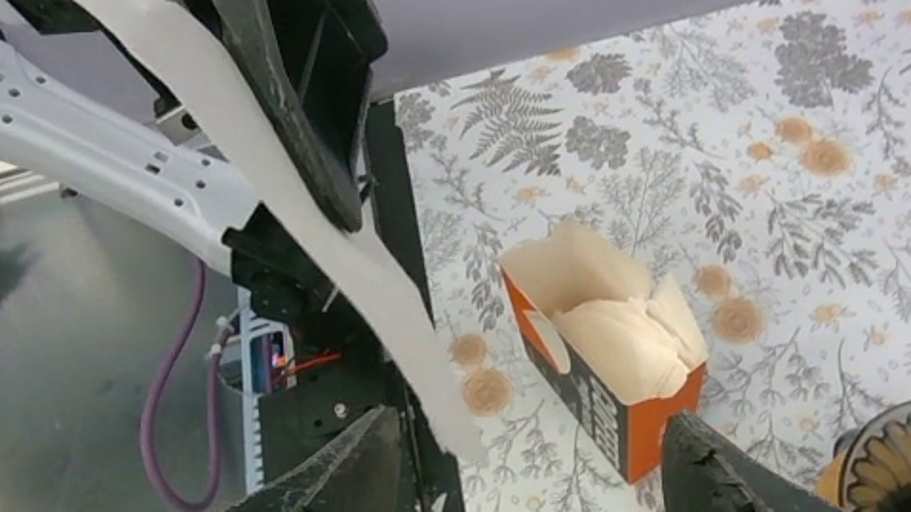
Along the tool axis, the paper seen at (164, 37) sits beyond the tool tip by 3 inches.
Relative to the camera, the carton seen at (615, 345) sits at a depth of 18 inches.
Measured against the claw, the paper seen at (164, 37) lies left.
